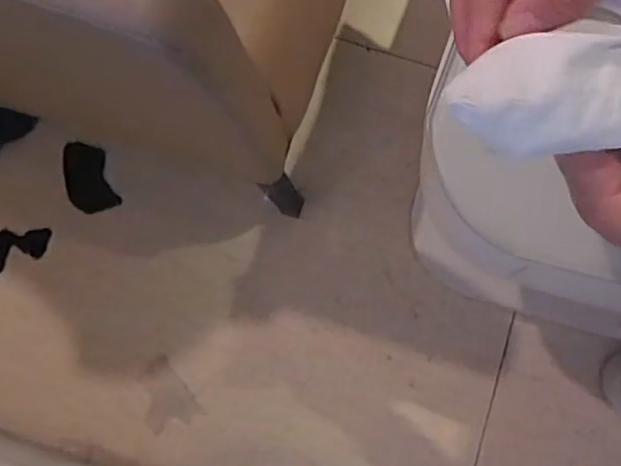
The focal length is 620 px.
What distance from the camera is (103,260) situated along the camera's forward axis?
3.599 ft

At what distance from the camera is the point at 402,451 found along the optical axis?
965 mm

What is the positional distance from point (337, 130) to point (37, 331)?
58.9cm

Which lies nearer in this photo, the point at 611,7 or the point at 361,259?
the point at 611,7

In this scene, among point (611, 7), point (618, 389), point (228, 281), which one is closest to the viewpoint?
point (611, 7)

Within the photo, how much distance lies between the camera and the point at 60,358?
1.075 m

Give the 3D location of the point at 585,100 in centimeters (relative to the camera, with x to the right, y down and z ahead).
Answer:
(9.6, -4.6, 20.2)

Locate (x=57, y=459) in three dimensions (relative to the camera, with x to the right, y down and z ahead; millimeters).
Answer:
(-358, 322, 1013)

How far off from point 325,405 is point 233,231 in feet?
1.037

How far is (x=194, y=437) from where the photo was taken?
102.1 centimetres

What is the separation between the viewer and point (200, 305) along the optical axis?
1.063 m

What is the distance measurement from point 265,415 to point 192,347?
158 millimetres

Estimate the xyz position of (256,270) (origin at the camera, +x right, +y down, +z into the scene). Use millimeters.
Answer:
(-83, 58, 1055)

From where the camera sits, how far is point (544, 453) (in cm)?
94.1

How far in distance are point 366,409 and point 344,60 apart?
593 mm

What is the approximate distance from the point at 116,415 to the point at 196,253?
0.876 feet

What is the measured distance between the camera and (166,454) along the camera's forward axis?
40.22 inches

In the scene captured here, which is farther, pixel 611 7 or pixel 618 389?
pixel 618 389

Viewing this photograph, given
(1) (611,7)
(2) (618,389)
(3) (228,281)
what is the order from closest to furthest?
1. (1) (611,7)
2. (2) (618,389)
3. (3) (228,281)

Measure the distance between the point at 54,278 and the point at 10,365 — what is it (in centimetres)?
14.4

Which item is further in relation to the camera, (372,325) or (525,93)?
(372,325)

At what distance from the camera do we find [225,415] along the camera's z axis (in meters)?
1.019

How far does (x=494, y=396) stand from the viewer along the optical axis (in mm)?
967
